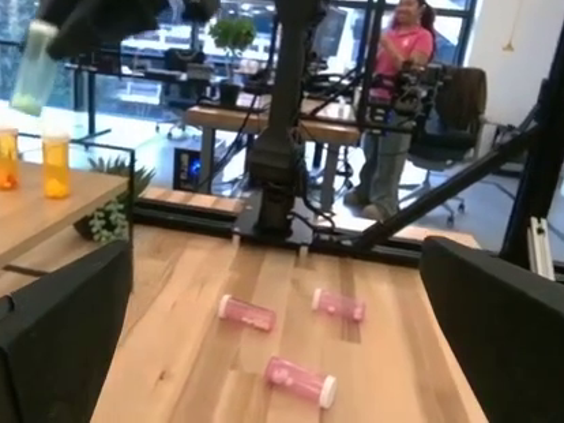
- Move the jaws to point at the pale green medicine bottle at (36,75): how far each way?
a: right by 14.9 centimeters, up by 2.0 centimeters
b: right by 14.9 centimeters, down by 2.0 centimeters
c: left by 14.9 centimeters, up by 2.0 centimeters
d: left by 14.9 centimeters, down by 2.0 centimeters
- c
- I want to point straight at the white cap at (330,386). In my camera view, up or down?
a: down
b: up
- a
- gripper pushed 9 centimeters where it points... still short of the white cap at (330,386)?
a: No
b: Yes
- b
